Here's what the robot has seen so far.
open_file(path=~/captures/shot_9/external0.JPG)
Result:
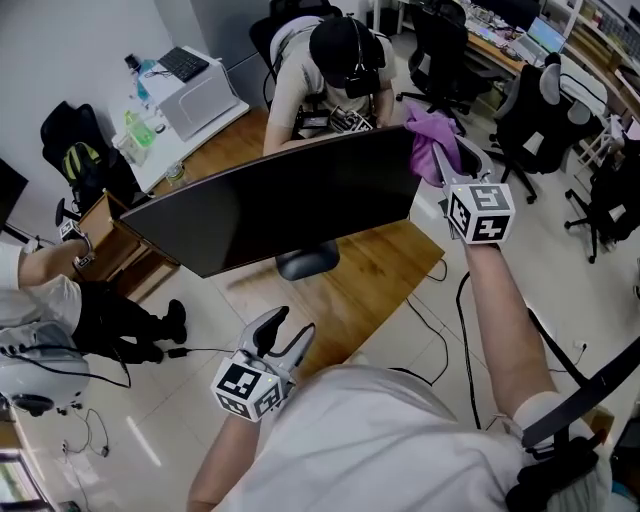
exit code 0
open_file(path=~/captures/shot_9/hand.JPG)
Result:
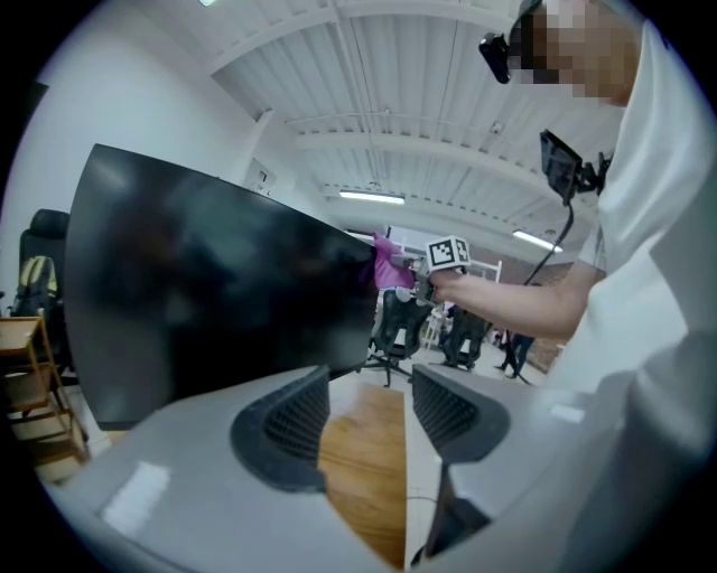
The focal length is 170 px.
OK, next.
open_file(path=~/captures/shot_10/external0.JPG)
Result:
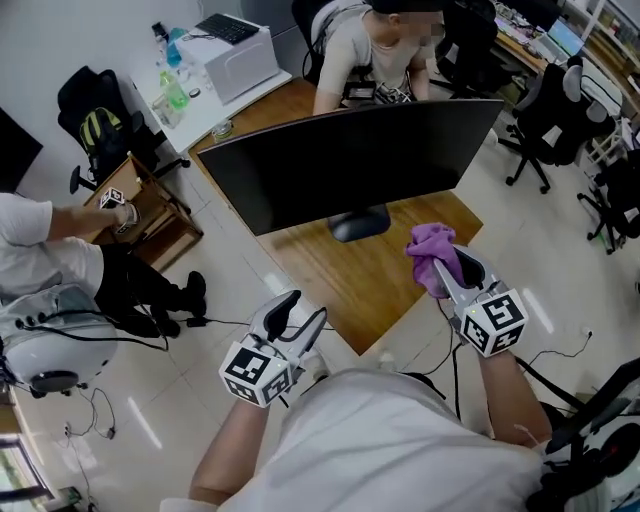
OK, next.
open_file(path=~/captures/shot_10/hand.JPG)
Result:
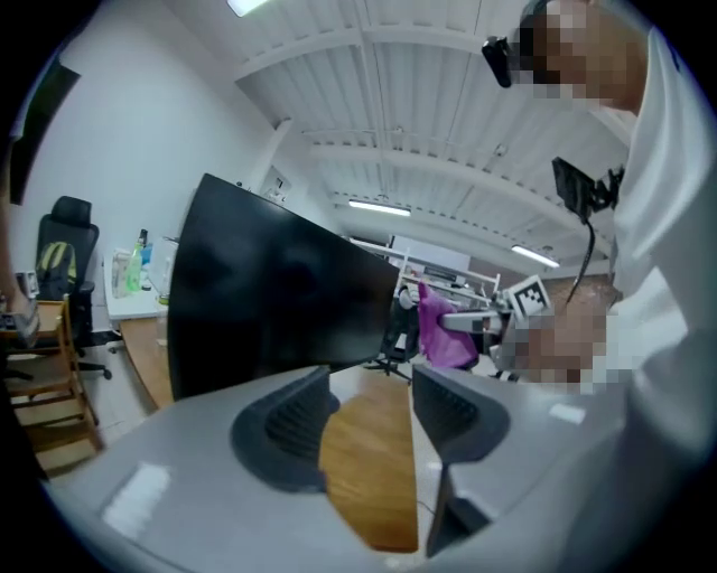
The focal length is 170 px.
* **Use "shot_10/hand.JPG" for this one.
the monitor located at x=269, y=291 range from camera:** 26 cm
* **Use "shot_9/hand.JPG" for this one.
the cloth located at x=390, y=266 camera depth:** 45 cm
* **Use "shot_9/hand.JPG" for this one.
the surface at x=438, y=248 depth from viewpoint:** 34 cm
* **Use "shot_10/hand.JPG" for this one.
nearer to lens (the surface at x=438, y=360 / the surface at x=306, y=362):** the surface at x=438, y=360
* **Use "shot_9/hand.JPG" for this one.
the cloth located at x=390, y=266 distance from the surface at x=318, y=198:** 348 cm
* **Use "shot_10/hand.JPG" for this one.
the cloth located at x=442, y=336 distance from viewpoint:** 27 cm
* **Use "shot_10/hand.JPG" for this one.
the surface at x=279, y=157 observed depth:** 162 cm
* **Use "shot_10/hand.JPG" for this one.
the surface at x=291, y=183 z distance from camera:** 199 cm
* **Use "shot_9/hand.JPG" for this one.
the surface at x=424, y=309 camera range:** 142 cm
